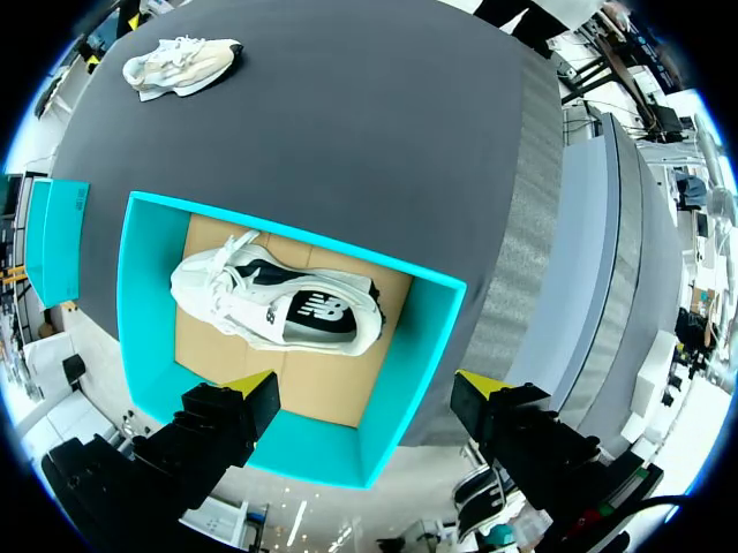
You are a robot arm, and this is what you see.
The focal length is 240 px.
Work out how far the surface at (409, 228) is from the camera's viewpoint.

I'd estimate 33.2 cm.

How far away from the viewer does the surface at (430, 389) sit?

37.5 cm from the camera.

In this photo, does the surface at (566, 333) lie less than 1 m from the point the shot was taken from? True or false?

True.

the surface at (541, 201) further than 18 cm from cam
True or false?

True.

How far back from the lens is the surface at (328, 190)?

Estimated at 31.5 cm.

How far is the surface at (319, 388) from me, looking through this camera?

I'd say 35.4 cm.

